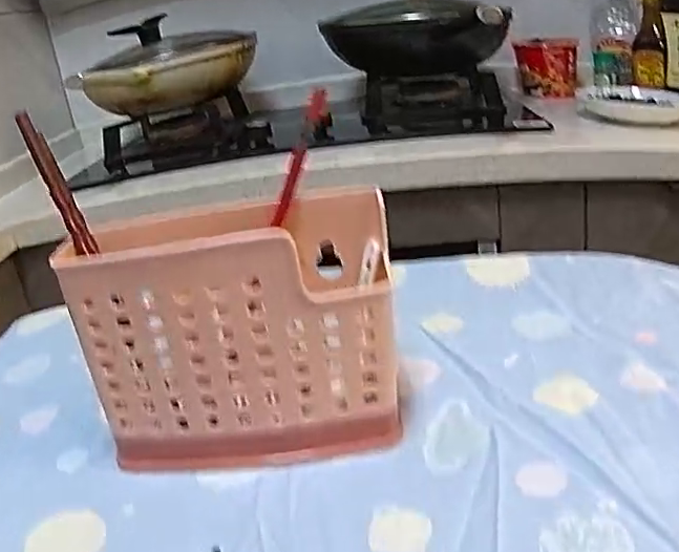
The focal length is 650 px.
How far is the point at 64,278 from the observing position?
34.1 cm

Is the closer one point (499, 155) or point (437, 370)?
point (437, 370)

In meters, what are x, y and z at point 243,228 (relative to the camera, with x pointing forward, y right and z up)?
(0.393, -0.057, 0.030)

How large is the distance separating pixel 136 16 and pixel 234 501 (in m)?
1.235

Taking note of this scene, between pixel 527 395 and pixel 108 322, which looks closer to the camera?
pixel 108 322

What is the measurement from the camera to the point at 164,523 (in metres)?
0.343

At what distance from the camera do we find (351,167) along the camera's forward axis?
0.818 metres

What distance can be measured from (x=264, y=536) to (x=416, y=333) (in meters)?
0.234

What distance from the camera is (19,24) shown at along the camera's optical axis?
1.184 metres

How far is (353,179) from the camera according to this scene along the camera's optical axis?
2.705 ft

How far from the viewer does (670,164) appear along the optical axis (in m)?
0.783

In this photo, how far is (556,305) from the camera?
21.00 inches

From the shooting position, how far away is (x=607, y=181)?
811mm

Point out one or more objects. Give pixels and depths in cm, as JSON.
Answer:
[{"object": "pink perforated utensil holder", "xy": [242, 360], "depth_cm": 35.9}, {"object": "table", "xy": [678, 470], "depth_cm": 33.6}]

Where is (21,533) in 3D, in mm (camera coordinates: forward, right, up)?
(340, -194, -152)

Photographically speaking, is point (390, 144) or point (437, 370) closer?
point (437, 370)

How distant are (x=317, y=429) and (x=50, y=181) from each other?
0.744 feet

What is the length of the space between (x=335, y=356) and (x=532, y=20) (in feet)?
3.819
